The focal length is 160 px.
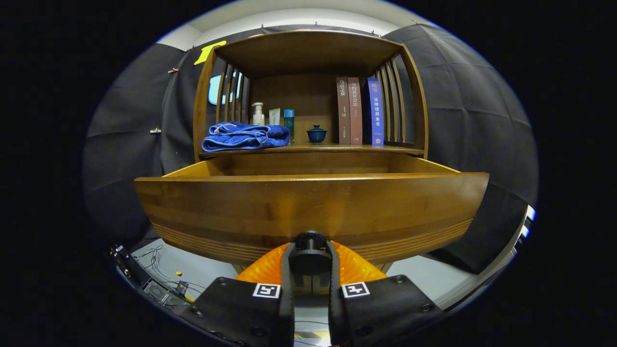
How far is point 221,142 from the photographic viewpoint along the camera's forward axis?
296 millimetres

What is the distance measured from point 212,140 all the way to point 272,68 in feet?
1.461

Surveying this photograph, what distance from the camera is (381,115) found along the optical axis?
1.397 feet

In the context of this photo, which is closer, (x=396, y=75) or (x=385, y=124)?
(x=396, y=75)

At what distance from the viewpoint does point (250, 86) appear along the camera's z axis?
53.7 cm

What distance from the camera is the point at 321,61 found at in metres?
0.422

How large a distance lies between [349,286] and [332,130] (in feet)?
2.081

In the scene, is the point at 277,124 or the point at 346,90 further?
the point at 277,124

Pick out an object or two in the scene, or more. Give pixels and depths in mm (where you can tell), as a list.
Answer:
- blue lidded cup (316, 134): 515 mm
- dark round knob (310, 239)
- cabinet (308, 53)
- folded blue towel (243, 136): 296 mm
- pump bottle (258, 114): 500 mm
- blue-capped tube (288, 123): 514 mm

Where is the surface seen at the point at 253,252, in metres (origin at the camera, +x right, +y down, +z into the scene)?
(-0.061, 0.088, 0.142)

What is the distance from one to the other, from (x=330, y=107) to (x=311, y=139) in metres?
0.206

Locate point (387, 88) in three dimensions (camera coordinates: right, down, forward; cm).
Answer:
(26.3, -36.4, 41.6)

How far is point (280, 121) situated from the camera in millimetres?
568

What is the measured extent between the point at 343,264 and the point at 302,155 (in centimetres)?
31.8

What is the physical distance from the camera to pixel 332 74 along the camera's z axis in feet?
1.753

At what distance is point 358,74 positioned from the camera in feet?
1.726

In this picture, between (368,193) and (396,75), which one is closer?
(368,193)

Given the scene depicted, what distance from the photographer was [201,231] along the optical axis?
0.139m
